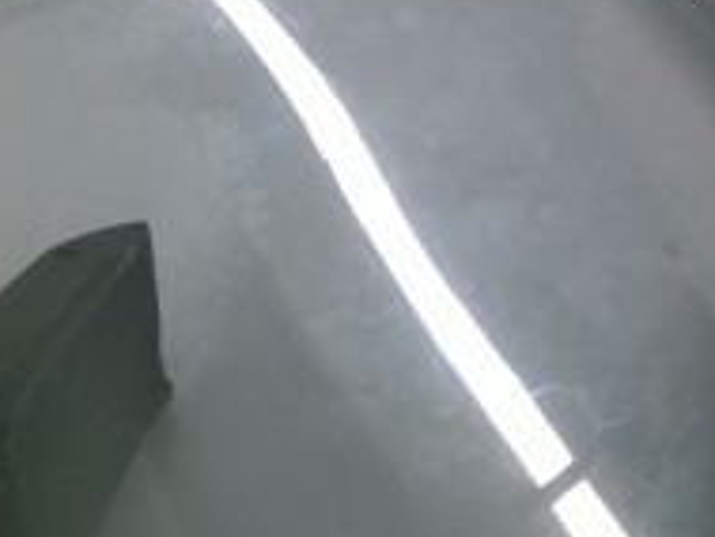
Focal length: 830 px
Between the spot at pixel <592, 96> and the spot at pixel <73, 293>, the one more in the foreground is the spot at pixel <73, 293>.
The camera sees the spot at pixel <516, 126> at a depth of 124 millimeters.
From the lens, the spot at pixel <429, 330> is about 110 millimeters away.
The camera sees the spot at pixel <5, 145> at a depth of 125 millimeters.
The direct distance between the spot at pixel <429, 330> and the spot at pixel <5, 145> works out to 69 millimeters.
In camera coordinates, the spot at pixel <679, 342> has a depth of 108 millimeters.
